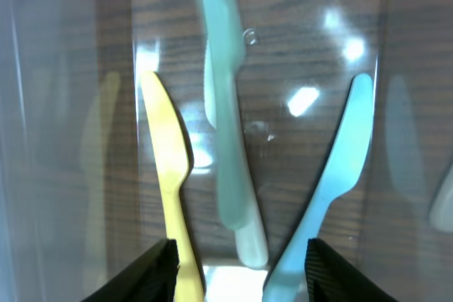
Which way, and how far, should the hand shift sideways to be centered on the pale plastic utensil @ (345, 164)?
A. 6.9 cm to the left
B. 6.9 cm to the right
B
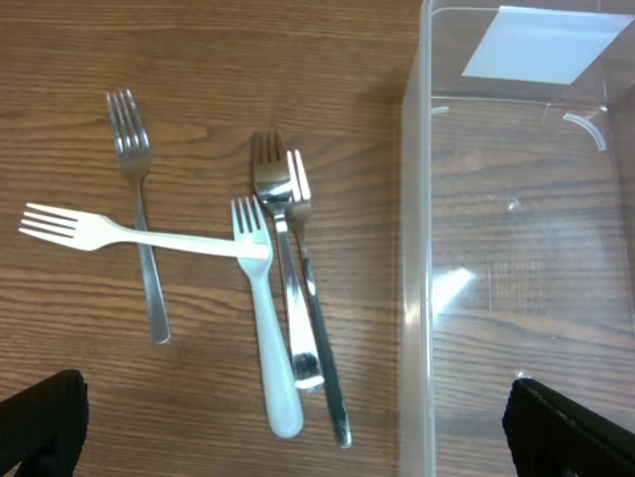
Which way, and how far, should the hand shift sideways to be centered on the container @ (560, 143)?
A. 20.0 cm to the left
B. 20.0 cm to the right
B
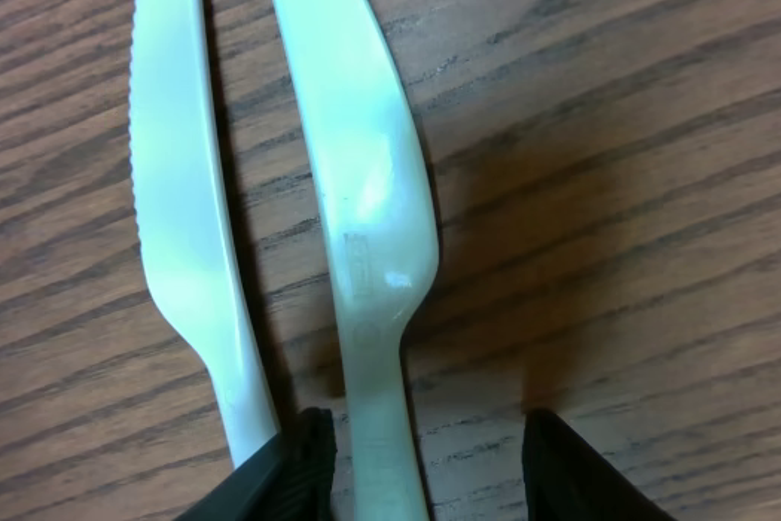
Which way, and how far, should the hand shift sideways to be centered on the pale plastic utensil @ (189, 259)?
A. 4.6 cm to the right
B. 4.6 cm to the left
B
